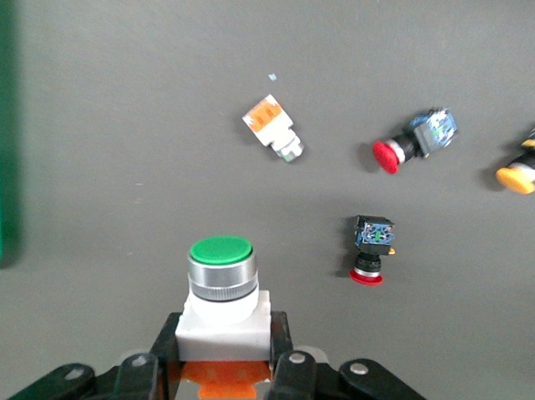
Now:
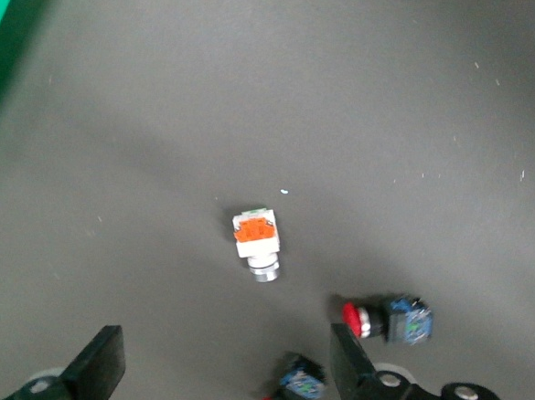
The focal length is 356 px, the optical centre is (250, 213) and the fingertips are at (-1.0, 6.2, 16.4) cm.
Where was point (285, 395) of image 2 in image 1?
[365, 252]
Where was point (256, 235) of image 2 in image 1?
[267, 118]
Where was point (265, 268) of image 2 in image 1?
[289, 145]
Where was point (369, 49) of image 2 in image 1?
out of view
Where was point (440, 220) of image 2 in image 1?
[414, 29]
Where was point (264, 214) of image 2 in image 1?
[265, 99]
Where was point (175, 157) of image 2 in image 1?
[165, 90]
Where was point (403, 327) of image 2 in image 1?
[430, 134]
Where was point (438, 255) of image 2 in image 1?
[429, 60]
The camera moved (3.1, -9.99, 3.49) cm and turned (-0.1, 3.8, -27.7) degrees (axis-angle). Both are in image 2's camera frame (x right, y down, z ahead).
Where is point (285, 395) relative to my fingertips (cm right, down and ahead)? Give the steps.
Same point in image 1: (365, 252)
Lens distortion: small
With the camera's turn undone = (365, 252) rotated by (0.1, -3.8, 27.7) degrees = (310, 293)
Parallax in y = 293 - 395 = -102 px
Pixels from centre = 293 - 213 = 80 px
Depth = (focal length * move down - pixels from centre * move ahead) / parallax = (356 * (-9.99) - 80 * 3.49) / (-102) = (-3556.44 - 279.2) / (-102) = -3835.64 / (-102) = 37.6 cm
Right of the camera ~ 3.8 cm
Down from the camera ~ 19.4 cm
From the fingertips = (right, down, depth) - fingertips = (3.8, 19.4, 37.6) - (-1.0, 6.2, 16.4) = (4.8, 13.2, 21.2) cm
Between the fingers? no
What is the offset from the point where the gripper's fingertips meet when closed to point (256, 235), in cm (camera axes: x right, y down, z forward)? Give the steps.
Same point in image 1: (267, 118)
Lens distortion: small
With the camera's turn undone = (267, 118) rotated by (0.1, -3.8, 27.7) degrees = (286, 131)
Parallax in y = 131 - 235 = -104 px
Pixels from centre = 131 - 213 = -82 px
Depth = (focal length * move down - pixels from centre * move ahead) / parallax = (356 * (-9.99) - (-82) * 3.49) / (-104) = (-3556.44 - (-286.18)) / (-104) = -3270.26 / (-104) = 31.4 cm
Right of the camera = (x - centre x) * depth / focal length = (256 - 250) * 31.4 / 356 = 0.5 cm
Down from the camera = (y - centre y) * depth / focal length = (235 - 213) * 31.4 / 356 = 1.9 cm
From the fingertips = (right, down, depth) - fingertips = (0.5, 1.9, 31.4) - (-1.0, 6.2, 16.4) = (1.5, -4.3, 15.0) cm
Between the fingers? no
